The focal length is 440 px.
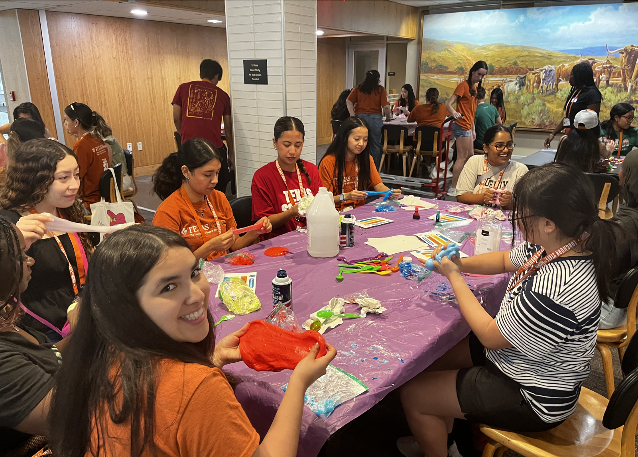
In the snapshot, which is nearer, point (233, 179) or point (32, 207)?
point (32, 207)

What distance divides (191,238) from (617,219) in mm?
2342

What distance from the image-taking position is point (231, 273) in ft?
6.41

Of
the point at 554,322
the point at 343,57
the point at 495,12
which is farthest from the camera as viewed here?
the point at 343,57

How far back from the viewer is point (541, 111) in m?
8.36

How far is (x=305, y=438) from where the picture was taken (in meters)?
1.15

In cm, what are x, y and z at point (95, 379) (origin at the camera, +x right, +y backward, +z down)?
(-44, -85, 30)

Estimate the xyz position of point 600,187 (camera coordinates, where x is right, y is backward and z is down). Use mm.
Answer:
(2150, -3328, -317)

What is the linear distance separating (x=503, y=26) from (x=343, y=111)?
3873 mm

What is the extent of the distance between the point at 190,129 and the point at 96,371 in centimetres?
457

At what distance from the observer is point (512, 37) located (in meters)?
8.32

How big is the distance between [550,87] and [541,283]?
829cm

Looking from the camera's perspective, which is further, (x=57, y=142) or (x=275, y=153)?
(x=275, y=153)

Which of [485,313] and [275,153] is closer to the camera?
[485,313]

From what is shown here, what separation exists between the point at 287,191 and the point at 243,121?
231 cm

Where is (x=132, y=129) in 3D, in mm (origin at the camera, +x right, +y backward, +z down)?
(-3160, -7398, -1680)

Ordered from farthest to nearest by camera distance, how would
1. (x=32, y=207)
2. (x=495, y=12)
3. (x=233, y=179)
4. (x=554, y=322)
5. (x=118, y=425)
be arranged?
(x=495, y=12) > (x=233, y=179) > (x=32, y=207) > (x=554, y=322) > (x=118, y=425)

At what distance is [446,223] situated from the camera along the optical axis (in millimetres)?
2666

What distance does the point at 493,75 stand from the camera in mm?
8648

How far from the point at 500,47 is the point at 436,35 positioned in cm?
133

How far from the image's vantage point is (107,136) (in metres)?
4.11

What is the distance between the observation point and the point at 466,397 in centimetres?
148

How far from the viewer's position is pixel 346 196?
299 centimetres
